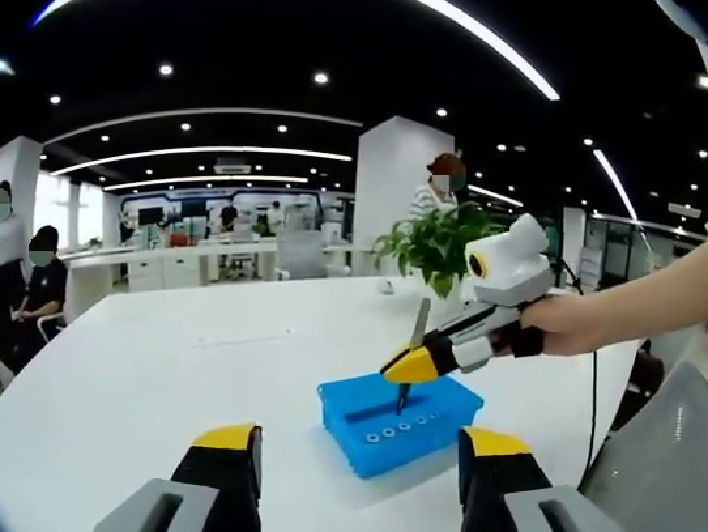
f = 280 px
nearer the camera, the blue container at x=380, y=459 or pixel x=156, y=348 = The blue container at x=380, y=459.
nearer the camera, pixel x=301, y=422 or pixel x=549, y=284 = Pixel x=549, y=284.
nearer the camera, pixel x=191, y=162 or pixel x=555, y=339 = Pixel x=555, y=339.
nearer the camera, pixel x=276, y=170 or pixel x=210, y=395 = Pixel x=210, y=395.
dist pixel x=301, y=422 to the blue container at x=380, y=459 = 12.9 cm.
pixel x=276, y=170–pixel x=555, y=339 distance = 550.0 cm.
